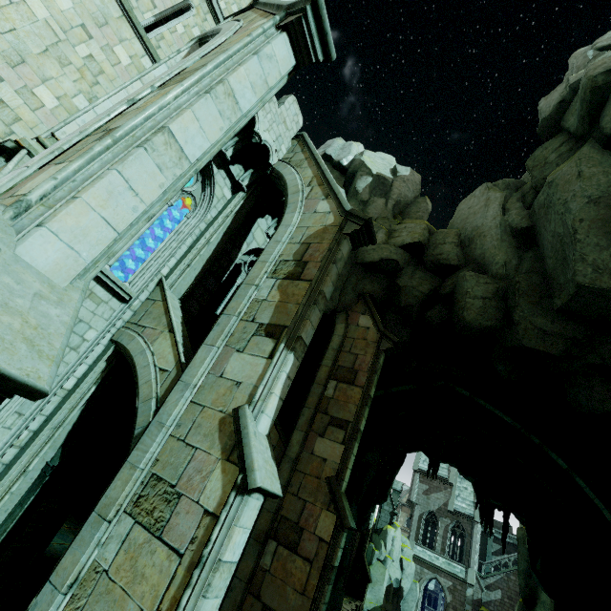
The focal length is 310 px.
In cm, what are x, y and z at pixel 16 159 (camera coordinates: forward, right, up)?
(546, -516, 260)

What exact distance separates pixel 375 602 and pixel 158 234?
4064 cm

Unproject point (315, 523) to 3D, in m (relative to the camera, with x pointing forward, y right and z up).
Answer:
(9.11, 0.30, -6.50)

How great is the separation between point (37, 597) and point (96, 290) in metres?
6.17

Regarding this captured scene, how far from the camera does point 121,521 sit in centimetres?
505

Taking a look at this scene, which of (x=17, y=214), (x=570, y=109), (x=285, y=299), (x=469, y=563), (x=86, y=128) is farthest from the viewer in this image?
(x=469, y=563)

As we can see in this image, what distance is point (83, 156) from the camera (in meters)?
2.88

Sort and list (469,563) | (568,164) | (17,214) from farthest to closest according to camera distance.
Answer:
(469,563) → (568,164) → (17,214)

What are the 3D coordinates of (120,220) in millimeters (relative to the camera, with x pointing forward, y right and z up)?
(3051, -1845, 853)

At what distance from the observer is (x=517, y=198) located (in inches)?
526

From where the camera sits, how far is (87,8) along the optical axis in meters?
7.34

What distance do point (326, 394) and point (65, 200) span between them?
1030 centimetres

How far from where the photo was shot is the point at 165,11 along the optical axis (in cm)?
895

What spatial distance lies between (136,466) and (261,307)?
386cm

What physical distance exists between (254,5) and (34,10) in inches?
255

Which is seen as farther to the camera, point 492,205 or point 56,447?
point 492,205

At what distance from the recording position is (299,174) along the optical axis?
421 inches

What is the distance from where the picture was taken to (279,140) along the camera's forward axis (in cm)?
1202

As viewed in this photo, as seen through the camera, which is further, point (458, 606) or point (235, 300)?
point (458, 606)

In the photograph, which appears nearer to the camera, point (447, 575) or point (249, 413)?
point (249, 413)

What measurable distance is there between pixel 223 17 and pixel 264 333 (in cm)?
1146

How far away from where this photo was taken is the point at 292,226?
8789 mm

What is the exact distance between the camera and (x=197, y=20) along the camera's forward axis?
9883 mm
